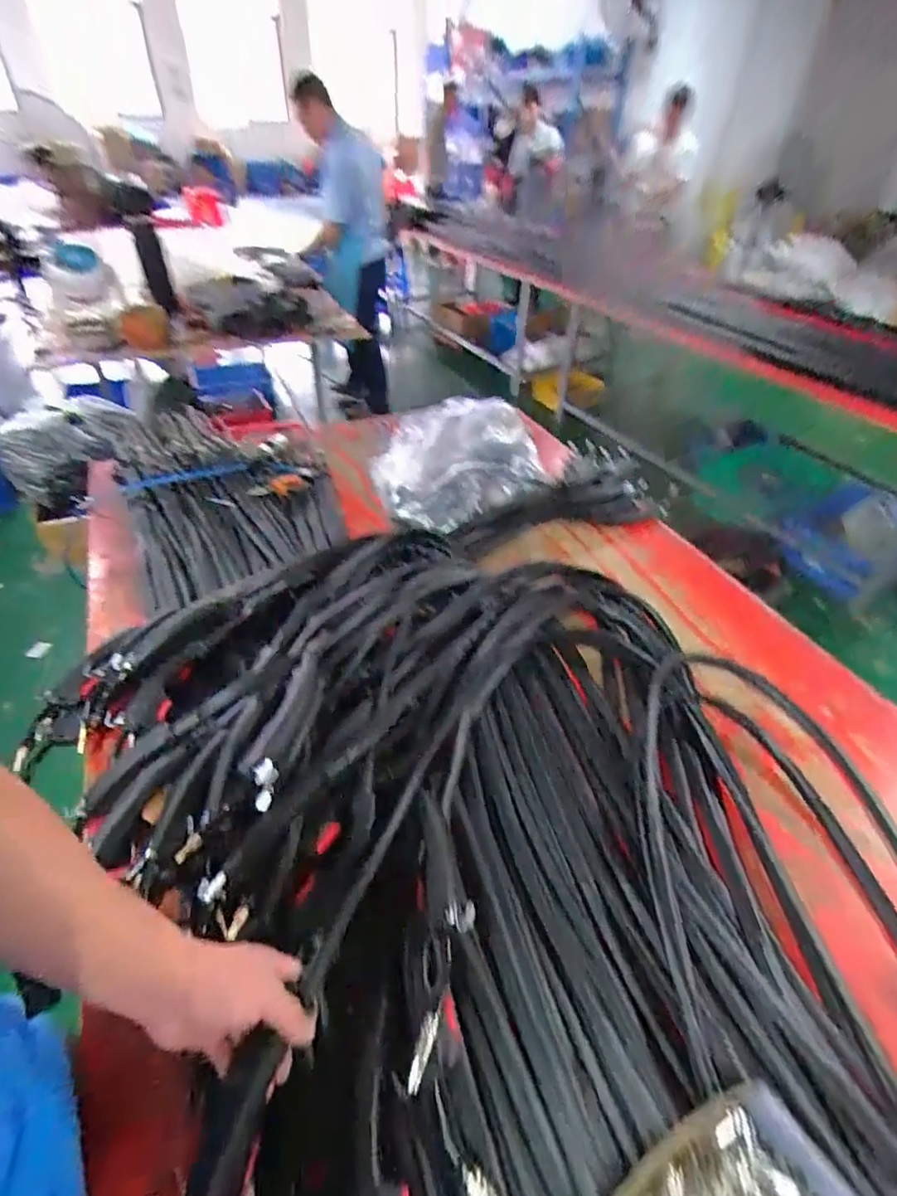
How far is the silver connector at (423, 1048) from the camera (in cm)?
48.4
